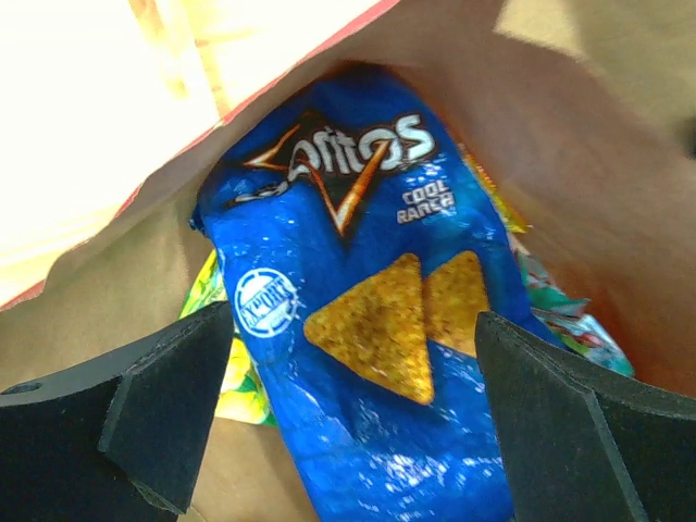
farther target (point (x=258, y=141), point (x=619, y=378)) ... point (x=258, y=141)
direct distance point (x=258, y=141)–point (x=126, y=182) (m) ... 0.130
d(point (x=78, y=102), point (x=612, y=496)) (m) ... 0.425
point (x=152, y=357) / point (x=619, y=378) distance (m) ... 0.101
distance from camera to point (x=78, y=102) (m) ... 0.347
distance from camera to point (x=152, y=357) (m) ... 0.095
point (x=612, y=496) z distance from camera (m) ... 0.071
